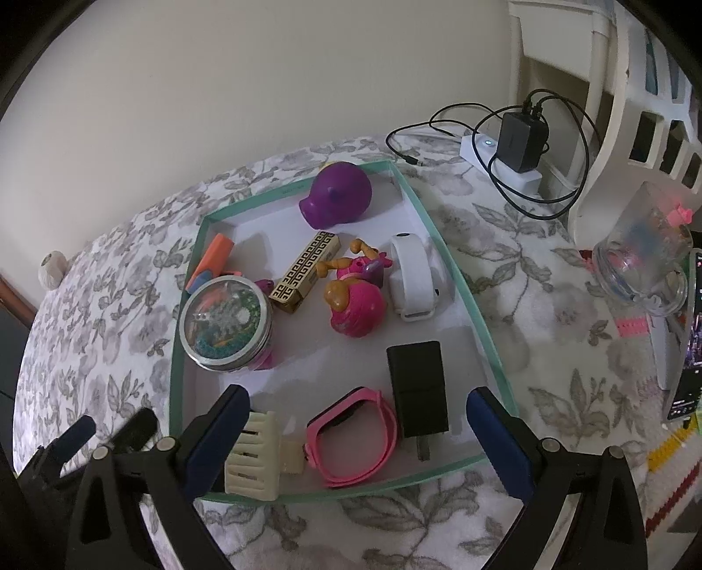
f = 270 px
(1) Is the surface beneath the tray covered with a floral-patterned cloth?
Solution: Yes, the cloth beneath the tray has a floral pattern.
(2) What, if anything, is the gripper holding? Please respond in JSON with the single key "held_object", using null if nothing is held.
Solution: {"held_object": null}
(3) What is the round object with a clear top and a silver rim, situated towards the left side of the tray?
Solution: It is a jar with a see-through lid.
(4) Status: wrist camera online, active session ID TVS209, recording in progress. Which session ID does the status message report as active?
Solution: TVS209
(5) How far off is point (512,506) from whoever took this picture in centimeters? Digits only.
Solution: 11.6
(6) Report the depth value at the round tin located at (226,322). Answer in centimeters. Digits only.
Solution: 16.6
